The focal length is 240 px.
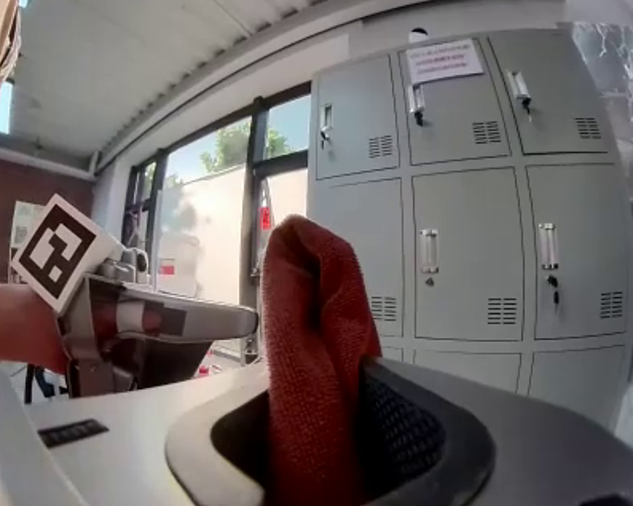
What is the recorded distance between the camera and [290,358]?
0.286 feet

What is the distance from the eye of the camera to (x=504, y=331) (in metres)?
0.460

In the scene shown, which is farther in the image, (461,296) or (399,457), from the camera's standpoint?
(461,296)

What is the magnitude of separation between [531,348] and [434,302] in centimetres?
26.7

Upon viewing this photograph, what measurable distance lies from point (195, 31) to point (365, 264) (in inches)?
88.25

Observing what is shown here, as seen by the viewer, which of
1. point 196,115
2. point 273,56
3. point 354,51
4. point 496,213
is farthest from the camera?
point 196,115

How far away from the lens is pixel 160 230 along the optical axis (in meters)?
2.679

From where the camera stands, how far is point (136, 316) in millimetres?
148

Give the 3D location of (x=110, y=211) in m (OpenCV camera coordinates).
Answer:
(-3.044, -0.558, 2.961)

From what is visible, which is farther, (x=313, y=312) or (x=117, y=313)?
(x=117, y=313)

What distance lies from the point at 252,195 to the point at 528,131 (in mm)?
1797

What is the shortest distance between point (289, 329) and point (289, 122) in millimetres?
2063

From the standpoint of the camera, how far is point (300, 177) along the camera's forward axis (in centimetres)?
171.7

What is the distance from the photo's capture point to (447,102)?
0.539 m

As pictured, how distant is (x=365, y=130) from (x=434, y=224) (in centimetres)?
34.7

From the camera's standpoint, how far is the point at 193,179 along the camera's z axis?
94.08 inches

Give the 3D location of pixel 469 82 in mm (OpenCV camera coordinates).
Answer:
(427, -479, 505)

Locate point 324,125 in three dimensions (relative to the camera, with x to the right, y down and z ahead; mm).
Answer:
(22, -417, 724)

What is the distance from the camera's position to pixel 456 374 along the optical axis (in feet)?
1.665

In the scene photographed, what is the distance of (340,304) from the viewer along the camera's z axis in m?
0.102

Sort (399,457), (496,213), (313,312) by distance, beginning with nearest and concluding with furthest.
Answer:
1. (399,457)
2. (313,312)
3. (496,213)

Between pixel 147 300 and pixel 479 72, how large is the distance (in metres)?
0.857

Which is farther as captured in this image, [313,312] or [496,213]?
[496,213]
